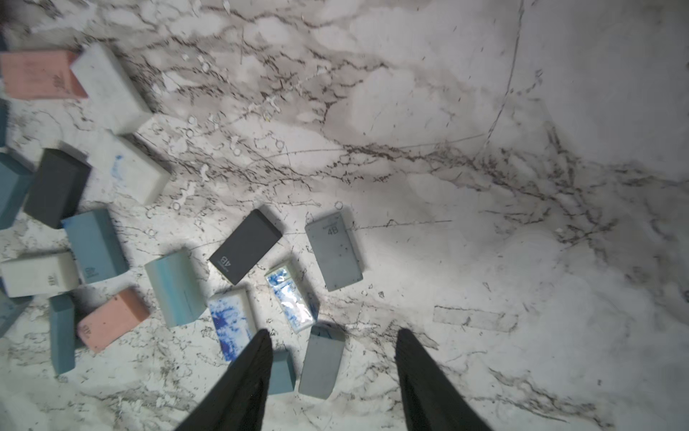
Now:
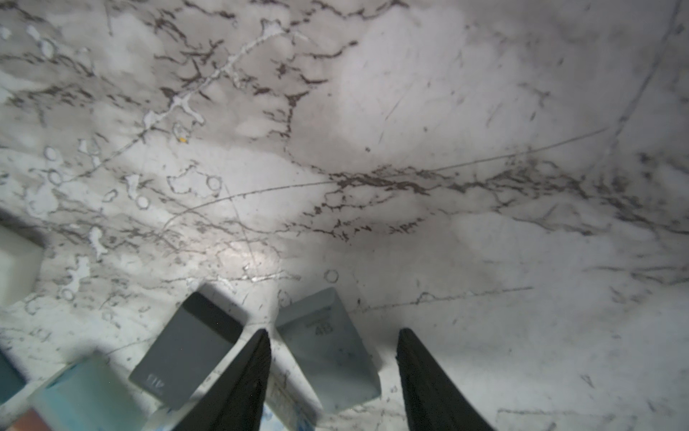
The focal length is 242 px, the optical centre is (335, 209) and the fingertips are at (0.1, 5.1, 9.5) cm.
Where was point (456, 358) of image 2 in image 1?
[409, 266]
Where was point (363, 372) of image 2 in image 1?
[353, 260]
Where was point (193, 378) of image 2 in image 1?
[249, 261]
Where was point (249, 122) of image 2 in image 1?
[304, 114]
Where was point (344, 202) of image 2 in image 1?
[349, 161]
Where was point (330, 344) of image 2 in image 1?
[336, 241]
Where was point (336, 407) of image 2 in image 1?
[335, 286]
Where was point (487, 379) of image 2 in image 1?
[427, 282]
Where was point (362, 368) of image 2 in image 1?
[353, 257]
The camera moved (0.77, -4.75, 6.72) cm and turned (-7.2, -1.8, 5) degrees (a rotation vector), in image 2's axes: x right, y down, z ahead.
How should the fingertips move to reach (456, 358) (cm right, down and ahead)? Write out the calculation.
In image 1: (409, 266)
Lens distortion: small
With the camera's turn undone = (409, 266) rotated by (7.2, 1.8, -5) degrees = (419, 228)
Shift in y = 228 - 358 = -130 px
Pixels from centre = 228 - 209 = 19 px
Depth = (focal length * move down - pixels from centre * move ahead) / shift = (242 * (-4.75) - 19 * 6.72) / (-130) = (-1149.5 - 127.68) / (-130) = -1277.18 / (-130) = 9.8 cm
Right of the camera ~ 5.0 cm
Down from the camera ~ 5.7 cm
From the fingertips = (right, down, depth) - fingertips = (5.0, 5.7, 9.8) - (0.1, 5.1, 9.5) = (4.9, 0.6, 0.3) cm
If I closed now, would that point be between the fingertips? maybe
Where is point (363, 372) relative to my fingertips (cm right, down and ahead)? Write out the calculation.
In image 1: (353, 260)
Lens distortion: small
With the camera's turn undone = (353, 260) rotated by (7.2, 1.8, -5) degrees = (363, 227)
Shift in y = 227 - 372 = -145 px
Pixels from centre = 227 - 209 = 18 px
Depth = (focal length * move down - pixels from centre * move ahead) / shift = (242 * (-4.75) - 18 * 6.72) / (-145) = (-1149.5 - 120.96) / (-145) = -1270.46 / (-145) = 8.8 cm
Right of the camera ~ 1.0 cm
Down from the camera ~ 5.5 cm
From the fingertips = (right, down, depth) - fingertips = (1.0, 5.5, 8.8) - (0.1, 5.1, 9.5) = (0.9, 0.4, -0.7) cm
If I closed now, would that point be between the fingertips? yes
